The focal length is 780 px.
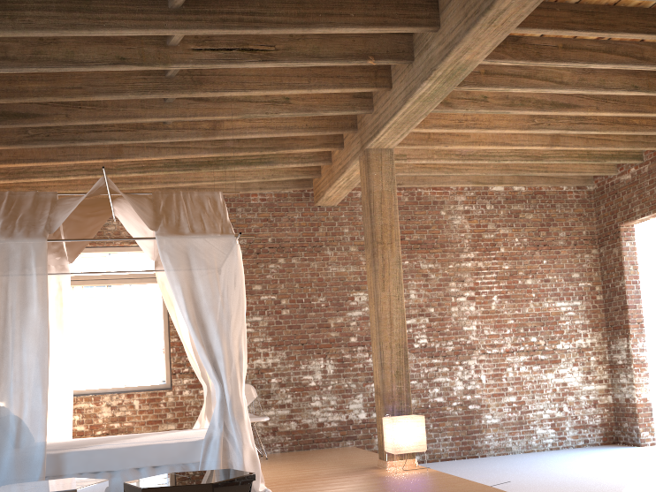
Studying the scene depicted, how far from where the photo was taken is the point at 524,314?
10.7 metres

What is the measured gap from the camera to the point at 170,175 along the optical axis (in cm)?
929

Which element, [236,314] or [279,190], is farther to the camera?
[279,190]

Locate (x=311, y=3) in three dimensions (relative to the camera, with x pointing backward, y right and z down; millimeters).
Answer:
(-5566, -118, -1681)

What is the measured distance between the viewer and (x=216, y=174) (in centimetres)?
942

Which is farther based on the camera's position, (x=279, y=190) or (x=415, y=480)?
(x=279, y=190)

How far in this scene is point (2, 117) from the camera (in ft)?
22.0

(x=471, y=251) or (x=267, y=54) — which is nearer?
(x=267, y=54)

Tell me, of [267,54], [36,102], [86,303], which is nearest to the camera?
[267,54]

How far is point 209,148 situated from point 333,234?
2561 mm

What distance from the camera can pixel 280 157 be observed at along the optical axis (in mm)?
9007

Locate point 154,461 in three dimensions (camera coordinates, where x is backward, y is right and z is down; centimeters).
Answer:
(-598, -134, 167)

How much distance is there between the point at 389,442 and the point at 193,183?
13.3 feet

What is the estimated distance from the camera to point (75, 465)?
5850 millimetres

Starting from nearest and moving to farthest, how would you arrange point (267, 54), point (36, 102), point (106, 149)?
1. point (267, 54)
2. point (36, 102)
3. point (106, 149)

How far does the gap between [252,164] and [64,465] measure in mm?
4172

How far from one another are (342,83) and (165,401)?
15.4 feet

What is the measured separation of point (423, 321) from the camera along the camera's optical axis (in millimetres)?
10333

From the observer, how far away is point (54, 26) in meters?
5.14

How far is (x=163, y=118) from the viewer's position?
6993mm

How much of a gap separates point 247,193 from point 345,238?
1390 mm

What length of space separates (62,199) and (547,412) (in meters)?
6.97

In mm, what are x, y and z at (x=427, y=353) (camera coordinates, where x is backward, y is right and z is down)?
(-10268, 1330, 1435)
